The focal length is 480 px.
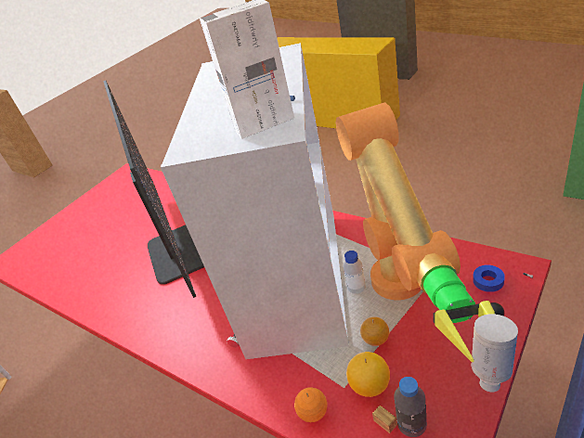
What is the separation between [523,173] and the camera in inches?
97.20

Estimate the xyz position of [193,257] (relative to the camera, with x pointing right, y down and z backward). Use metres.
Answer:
(-0.278, 0.109, -1.341)

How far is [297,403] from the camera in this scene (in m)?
0.88

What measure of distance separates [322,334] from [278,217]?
0.32 m

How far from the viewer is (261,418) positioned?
92.8cm

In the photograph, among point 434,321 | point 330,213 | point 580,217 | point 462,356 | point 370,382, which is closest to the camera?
point 434,321

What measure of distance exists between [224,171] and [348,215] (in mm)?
678

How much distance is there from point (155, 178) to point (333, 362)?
106.8cm

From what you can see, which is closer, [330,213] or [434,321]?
[434,321]

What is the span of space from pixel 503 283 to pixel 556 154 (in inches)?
71.65

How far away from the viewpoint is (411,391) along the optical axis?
0.78 meters

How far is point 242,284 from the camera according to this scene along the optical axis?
898 millimetres

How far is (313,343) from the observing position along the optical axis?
101.0 centimetres

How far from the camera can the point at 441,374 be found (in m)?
0.92

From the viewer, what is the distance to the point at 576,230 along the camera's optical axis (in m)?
2.09

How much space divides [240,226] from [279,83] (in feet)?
0.81

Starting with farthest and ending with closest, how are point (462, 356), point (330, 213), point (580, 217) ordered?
point (580, 217), point (330, 213), point (462, 356)

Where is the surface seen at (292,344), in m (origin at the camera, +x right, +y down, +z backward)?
(0.002, 0.268, -1.012)

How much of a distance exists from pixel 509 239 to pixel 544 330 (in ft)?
1.64

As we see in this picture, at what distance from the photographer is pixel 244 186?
0.76m

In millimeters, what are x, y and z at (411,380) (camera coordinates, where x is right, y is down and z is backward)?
(199, 269, -789)
